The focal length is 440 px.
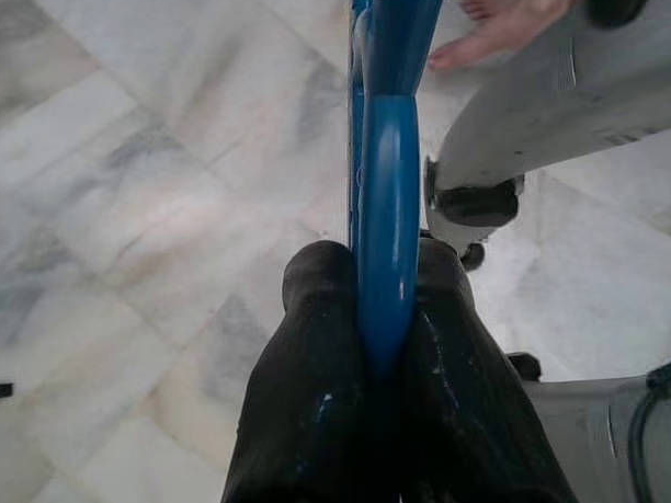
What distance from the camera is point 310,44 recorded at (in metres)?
0.873

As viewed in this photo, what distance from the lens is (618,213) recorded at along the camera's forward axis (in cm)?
83.9

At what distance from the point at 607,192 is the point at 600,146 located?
62.3 cm

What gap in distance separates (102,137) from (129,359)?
42.9cm

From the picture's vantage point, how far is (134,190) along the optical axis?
82.2 centimetres

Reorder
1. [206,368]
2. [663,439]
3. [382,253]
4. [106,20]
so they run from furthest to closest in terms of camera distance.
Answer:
1. [106,20]
2. [206,368]
3. [663,439]
4. [382,253]

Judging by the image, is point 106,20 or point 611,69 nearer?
point 611,69

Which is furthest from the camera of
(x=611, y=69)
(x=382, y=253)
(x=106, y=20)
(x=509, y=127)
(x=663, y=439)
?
(x=106, y=20)

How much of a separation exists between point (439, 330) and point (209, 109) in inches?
34.32

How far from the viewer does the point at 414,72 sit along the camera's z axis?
0.218ft

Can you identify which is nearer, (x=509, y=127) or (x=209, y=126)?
(x=509, y=127)

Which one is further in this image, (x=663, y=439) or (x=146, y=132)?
(x=146, y=132)

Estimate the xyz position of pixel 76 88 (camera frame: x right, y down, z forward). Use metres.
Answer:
(-0.519, -0.327, 0.866)

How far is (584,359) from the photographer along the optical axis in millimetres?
792

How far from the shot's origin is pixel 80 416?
76.0 centimetres

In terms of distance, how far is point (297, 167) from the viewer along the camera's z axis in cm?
82.4

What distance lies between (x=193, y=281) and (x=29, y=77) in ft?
1.813

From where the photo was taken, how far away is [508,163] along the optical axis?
37.5 cm

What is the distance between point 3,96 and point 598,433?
1.106 m

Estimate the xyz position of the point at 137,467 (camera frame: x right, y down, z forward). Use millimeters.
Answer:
(-338, 369, 746)

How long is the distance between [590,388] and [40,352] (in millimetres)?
861

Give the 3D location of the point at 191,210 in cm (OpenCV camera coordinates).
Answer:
(-26.7, -7.5, 81.0)

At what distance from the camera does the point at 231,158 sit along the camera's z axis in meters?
0.826
